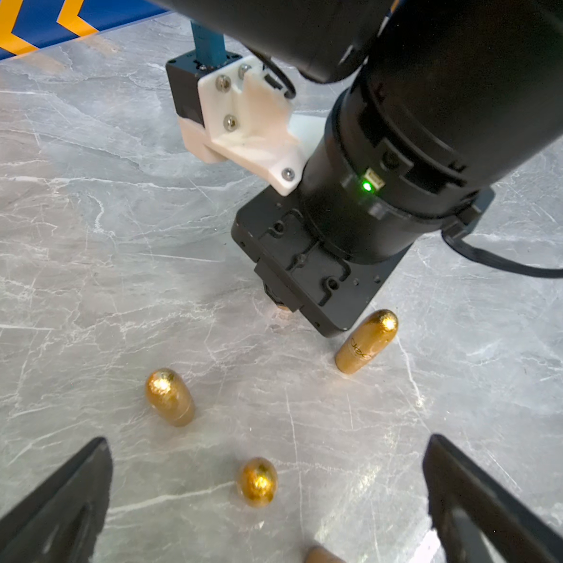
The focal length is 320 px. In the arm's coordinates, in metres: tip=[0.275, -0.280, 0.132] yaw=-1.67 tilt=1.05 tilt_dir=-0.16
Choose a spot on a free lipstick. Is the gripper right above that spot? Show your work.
Free lipstick: pixel (257, 481)
Going straight down, the gripper lands at: (257, 464)
Error right in the image ≈ 0.000 m
Error up in the image ≈ -0.006 m
Image right, in the arm's axes = (cos(yaw), sin(yaw)) = (cos(-1.67), sin(-1.67)) = (-0.099, -0.995)
Image up, in the arm's axes = (-sin(yaw), cos(yaw)) = (0.995, -0.099)
Move = error right × image right + error up × image up = 0.000 × (-0.099, -0.995) + (-0.006) × (0.995, -0.099) = (-0.006, 0.001) m
Goal = tip + move = (0.275, -0.280) + (-0.006, 0.001) = (0.269, -0.279) m
Distance to move = √((-0.006)² + 0.001²) = 0.006 m
Lined up (within 0.02 m)? 0.006 < 0.02, so yes
